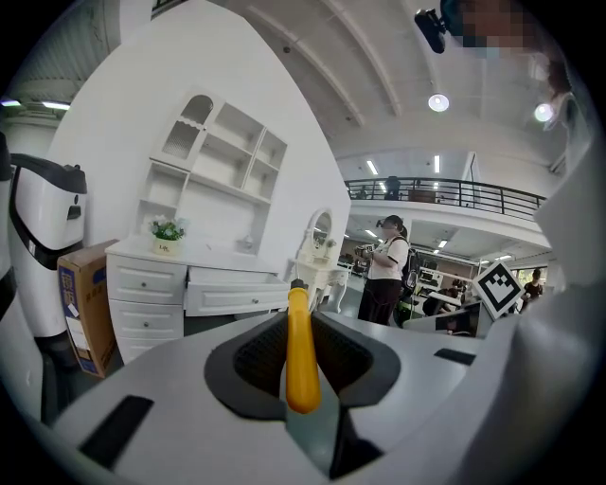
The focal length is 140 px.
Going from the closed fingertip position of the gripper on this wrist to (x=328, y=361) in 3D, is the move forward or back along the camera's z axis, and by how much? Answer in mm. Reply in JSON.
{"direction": "back", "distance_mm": 31}

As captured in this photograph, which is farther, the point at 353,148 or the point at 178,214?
the point at 353,148

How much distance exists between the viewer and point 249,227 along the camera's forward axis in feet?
4.597

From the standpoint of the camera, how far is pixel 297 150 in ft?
5.246

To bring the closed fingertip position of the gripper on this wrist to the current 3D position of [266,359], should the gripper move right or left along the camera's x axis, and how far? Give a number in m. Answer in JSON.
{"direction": "left", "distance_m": 0.029}

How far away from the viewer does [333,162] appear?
216.3 cm

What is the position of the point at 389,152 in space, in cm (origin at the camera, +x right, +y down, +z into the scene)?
(307.1, -313.2, 395.8)

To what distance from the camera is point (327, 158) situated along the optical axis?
2.023 meters

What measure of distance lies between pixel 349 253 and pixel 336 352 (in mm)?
5641

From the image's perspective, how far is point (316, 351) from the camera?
93 millimetres

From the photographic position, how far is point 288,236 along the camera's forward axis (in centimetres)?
176.5

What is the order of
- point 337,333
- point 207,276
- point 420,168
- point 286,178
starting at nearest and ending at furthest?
point 337,333, point 207,276, point 286,178, point 420,168

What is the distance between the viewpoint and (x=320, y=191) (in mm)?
2042

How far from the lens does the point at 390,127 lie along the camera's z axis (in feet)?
11.648

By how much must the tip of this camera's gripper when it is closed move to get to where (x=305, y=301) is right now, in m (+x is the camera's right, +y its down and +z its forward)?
(-0.004, -0.001, 0.010)

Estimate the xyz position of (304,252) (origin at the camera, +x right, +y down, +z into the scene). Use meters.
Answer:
(0.054, 0.131, 1.924)

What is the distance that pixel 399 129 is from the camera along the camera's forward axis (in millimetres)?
3425

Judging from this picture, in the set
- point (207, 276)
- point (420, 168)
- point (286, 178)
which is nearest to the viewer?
point (207, 276)

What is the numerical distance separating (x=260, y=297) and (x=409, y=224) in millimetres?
4398

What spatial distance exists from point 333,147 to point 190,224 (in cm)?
576.9

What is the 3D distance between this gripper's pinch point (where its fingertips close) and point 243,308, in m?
0.616

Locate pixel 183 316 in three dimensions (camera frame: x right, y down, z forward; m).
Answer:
(-0.626, 0.397, 0.585)

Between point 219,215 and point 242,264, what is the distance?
59.1cm

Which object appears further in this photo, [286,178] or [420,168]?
[420,168]

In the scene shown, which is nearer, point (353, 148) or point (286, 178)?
point (286, 178)

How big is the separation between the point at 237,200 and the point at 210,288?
992 millimetres

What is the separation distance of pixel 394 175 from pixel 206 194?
19.251 ft
